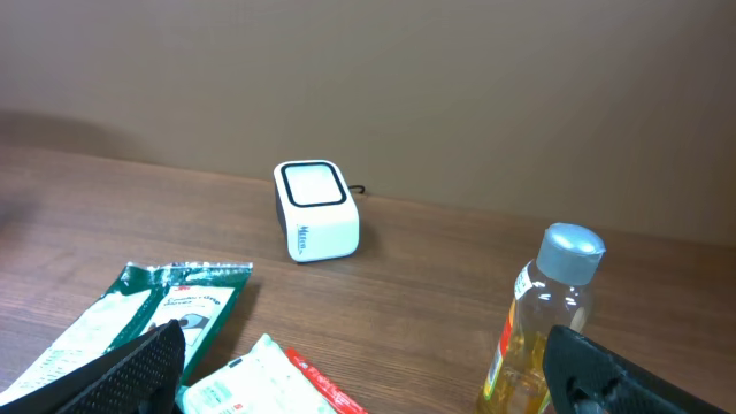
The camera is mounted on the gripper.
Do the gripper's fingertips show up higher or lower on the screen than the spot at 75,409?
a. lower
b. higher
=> b.
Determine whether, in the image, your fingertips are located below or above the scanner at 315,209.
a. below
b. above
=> a.
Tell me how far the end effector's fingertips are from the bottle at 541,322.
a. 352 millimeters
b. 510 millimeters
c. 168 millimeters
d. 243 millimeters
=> c.
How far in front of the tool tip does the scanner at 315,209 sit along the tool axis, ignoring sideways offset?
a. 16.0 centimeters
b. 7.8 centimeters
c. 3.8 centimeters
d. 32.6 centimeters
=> d.
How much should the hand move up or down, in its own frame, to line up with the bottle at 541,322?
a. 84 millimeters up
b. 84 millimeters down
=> b.
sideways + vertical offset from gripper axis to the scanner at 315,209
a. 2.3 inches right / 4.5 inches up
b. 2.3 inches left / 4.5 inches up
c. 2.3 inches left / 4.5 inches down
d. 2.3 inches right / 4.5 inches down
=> c.
